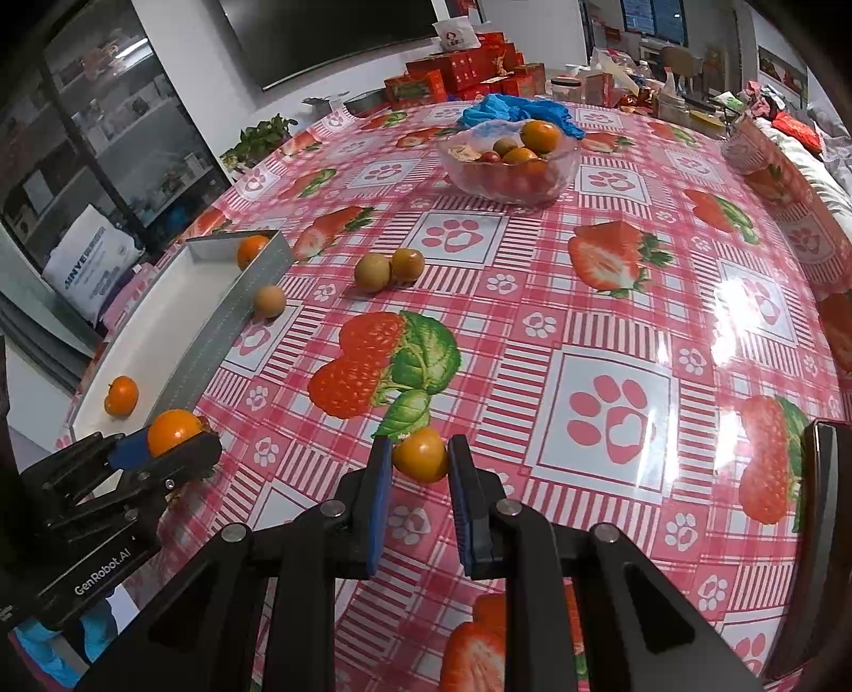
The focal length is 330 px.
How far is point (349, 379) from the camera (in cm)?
19.1
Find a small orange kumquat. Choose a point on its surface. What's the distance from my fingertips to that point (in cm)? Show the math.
Where the fingertips would meet: at (420, 453), depth: about 12.9 cm
Small orange kumquat: at (421, 454), depth: about 10.9 cm
Forward = object depth - fingertip depth = 10.9 - 12.9 = -2.0 cm
Right of the fingertips: about 0.0 cm
Down from the fingertips: about -0.6 cm
Distance = sqrt(forward^2 + right^2 + down^2) = sqrt((-2.0)^2 + 0.0^2 + (-0.6)^2) = 2.1 cm
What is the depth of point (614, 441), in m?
0.132
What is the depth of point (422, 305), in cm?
20.9
